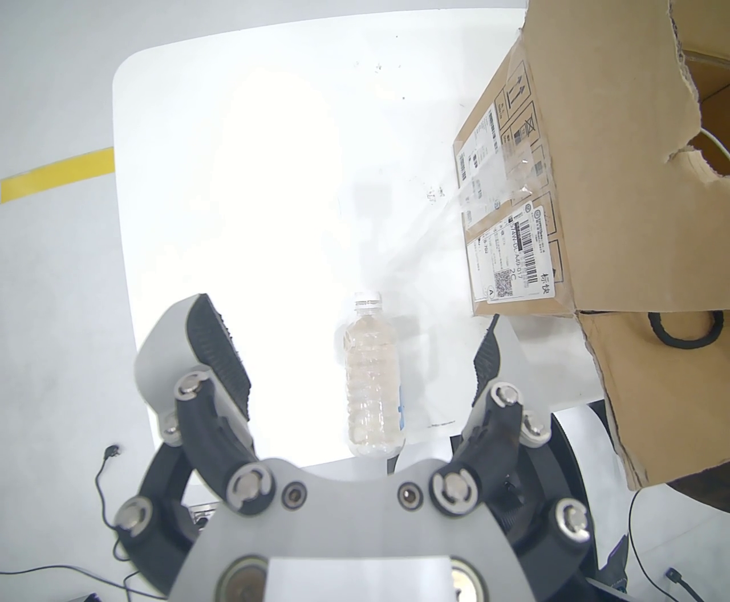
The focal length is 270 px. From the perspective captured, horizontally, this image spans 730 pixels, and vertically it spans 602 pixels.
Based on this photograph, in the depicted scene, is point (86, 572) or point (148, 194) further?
point (86, 572)

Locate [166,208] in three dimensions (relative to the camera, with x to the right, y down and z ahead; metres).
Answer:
(-0.241, -0.123, 0.337)

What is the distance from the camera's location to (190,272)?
337 millimetres

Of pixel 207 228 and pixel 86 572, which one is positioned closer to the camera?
pixel 207 228

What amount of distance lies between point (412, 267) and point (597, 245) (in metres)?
0.210

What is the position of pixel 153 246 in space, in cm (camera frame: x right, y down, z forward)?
(-25.5, -7.4, 33.5)

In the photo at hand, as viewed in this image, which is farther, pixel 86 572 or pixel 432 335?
pixel 86 572

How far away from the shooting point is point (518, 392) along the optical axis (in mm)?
89

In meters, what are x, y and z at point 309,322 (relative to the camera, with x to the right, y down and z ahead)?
(-0.056, 0.023, 0.344)

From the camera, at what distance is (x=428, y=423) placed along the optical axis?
347 millimetres

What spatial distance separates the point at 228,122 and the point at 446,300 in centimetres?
36.9

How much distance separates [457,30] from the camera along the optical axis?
36.5cm

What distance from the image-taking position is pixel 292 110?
1.148ft

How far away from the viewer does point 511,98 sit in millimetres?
215

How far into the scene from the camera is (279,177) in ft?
1.137

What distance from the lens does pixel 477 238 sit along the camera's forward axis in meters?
0.320

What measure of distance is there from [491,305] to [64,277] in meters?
1.037

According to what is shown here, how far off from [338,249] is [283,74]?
0.251m

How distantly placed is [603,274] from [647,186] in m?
0.053

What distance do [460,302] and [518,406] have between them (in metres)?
0.286

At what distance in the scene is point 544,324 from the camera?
36.0 cm
